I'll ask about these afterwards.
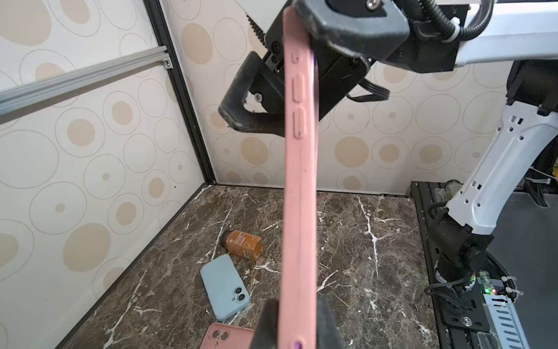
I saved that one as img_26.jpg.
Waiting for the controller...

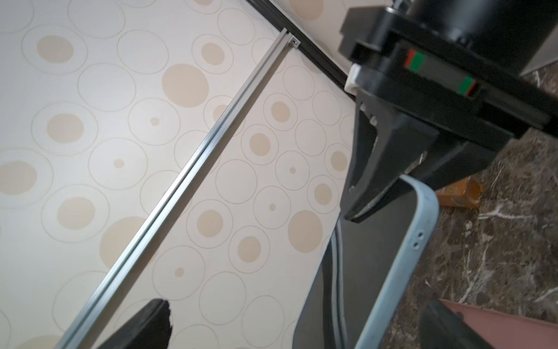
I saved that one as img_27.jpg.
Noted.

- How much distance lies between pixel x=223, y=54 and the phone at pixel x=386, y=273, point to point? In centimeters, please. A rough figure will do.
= 69
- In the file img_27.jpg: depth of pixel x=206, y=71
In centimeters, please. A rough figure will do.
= 66
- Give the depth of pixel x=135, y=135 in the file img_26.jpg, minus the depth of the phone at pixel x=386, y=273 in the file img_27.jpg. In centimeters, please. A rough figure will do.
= 61
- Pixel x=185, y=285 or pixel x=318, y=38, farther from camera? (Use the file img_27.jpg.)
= pixel x=318, y=38
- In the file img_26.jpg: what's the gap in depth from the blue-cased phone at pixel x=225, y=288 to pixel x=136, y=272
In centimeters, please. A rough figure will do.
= 10
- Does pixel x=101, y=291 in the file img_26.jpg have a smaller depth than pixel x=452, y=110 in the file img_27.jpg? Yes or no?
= no
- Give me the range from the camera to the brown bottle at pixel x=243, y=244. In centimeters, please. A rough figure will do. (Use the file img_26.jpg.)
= 62
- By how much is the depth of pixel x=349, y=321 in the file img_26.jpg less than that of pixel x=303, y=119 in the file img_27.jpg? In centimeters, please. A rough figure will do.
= 26
